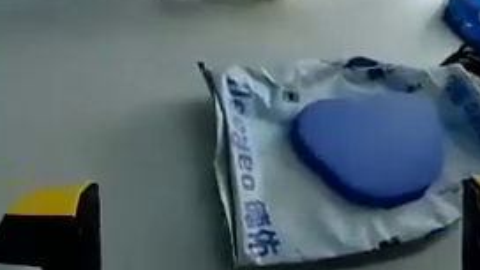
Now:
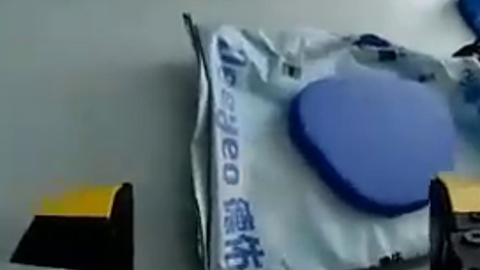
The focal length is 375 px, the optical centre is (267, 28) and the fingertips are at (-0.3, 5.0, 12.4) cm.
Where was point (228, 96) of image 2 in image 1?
[239, 121]
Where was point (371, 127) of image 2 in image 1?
[363, 135]
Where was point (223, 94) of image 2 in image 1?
[235, 120]
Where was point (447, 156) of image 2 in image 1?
[437, 152]
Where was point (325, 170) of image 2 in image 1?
[326, 173]
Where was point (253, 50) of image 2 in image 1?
[256, 83]
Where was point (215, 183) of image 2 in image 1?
[236, 189]
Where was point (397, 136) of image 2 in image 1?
[388, 140]
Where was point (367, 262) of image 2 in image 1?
[369, 245]
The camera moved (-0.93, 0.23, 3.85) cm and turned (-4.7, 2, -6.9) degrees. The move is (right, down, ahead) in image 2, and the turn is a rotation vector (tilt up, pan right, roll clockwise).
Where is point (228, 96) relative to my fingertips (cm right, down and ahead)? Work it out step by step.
Same point in image 1: (239, 121)
Lens distortion: small
With the camera's turn undone = (239, 121) rotated by (4.7, -2, 6.9) degrees = (217, 85)
Disparity in x = 217 - 228 = -11 px
Pixels from centre = 217 - 267 = -50 px
Depth = (focal length · move right - pixels from centre · move ahead) / disparity = (375 · (-0.93) - (-50) · 3.85) / (-11) = (-348.75 - (-192.5)) / (-11) = -156.25 / (-11) = 14.2 cm
Right of the camera = (x - centre x) · depth / focal length = (228 - 267) · 14.2 / 375 = -1.5 cm
Down from the camera = (y - centre y) · depth / focal length = (96 - 28) · 14.2 / 375 = 2.6 cm
From the fingertips = (right, down, depth) - fingertips = (-1.5, 2.6, 14.2) - (-0.3, 5.0, 12.4) = (-1.2, -2.4, 1.8) cm
Would the fingertips close on that exact spot? no
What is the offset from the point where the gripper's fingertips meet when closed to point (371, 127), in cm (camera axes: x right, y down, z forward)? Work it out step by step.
Same point in image 1: (363, 135)
Lens distortion: small
With the camera's turn undone = (363, 135) rotated by (4.7, -2, 6.9) degrees = (336, 111)
Disparity in x = 336 - 371 = -35 px
Pixels from centre = 336 - 267 = 69 px
Depth = (focal length · move right - pixels from centre · move ahead) / disparity = (375 · (-0.93) - 69 · 3.85) / (-35) = (-348.75 - 265.65) / (-35) = -614.4 / (-35) = 17.6 cm
Right of the camera ≈ 5.1 cm
Down from the camera ≈ 4.9 cm
From the fingertips = (right, down, depth) - fingertips = (5.1, 4.9, 17.6) - (-0.3, 5.0, 12.4) = (5.4, -0.1, 5.2) cm
Would the fingertips close on that exact spot? no
